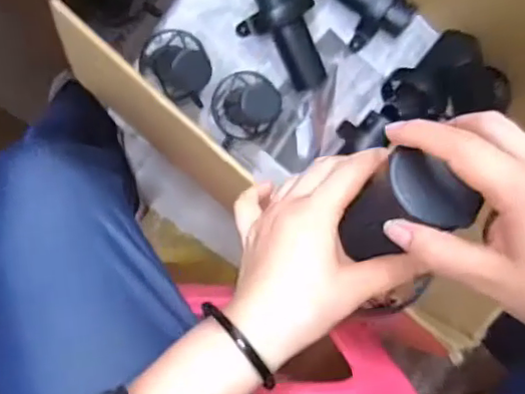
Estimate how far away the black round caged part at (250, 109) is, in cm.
84.3
